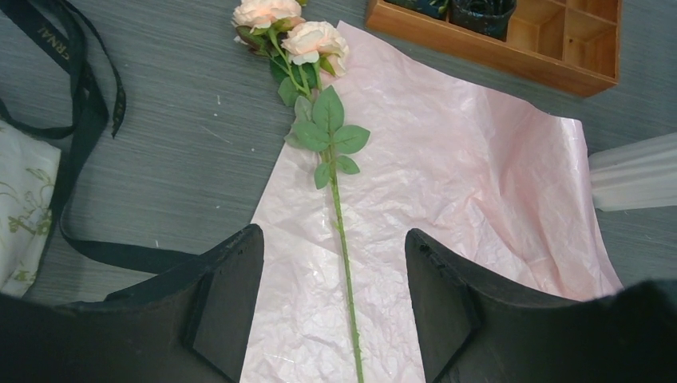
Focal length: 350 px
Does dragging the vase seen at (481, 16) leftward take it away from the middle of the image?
no
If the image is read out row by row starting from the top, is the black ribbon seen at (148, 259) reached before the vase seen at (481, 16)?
no
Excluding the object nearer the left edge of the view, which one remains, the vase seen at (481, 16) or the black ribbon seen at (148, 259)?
the vase
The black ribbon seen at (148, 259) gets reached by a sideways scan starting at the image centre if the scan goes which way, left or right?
left
